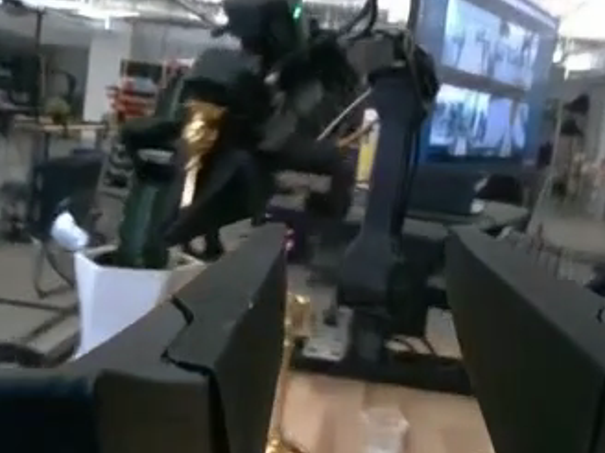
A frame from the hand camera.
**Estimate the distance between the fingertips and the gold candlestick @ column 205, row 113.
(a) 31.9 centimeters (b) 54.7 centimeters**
(a)

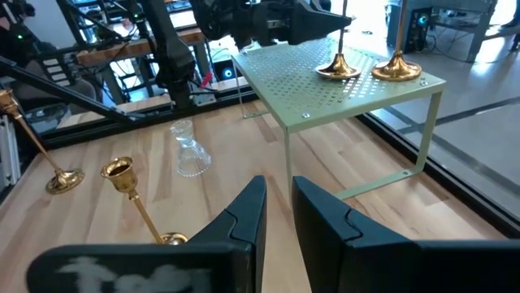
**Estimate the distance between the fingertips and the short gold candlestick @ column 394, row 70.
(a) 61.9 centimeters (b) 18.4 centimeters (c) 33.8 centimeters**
(c)

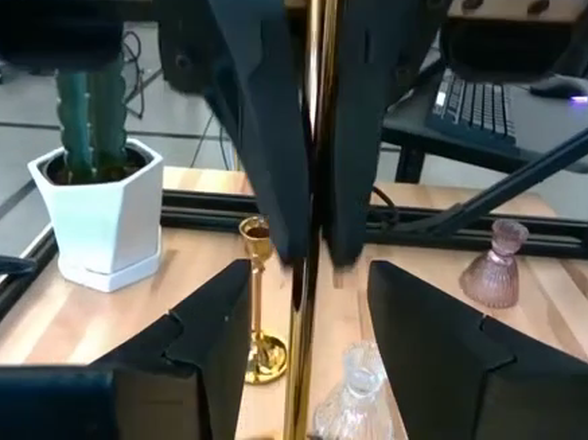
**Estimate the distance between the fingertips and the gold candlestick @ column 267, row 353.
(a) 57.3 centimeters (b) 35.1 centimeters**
(b)

